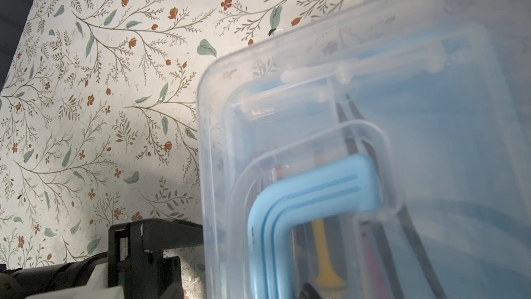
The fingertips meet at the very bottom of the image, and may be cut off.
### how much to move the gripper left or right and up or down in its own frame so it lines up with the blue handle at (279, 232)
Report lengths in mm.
You'd move 17 millimetres right and 20 millimetres up.

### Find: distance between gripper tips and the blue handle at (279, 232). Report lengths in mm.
I'd put it at 30 millimetres.

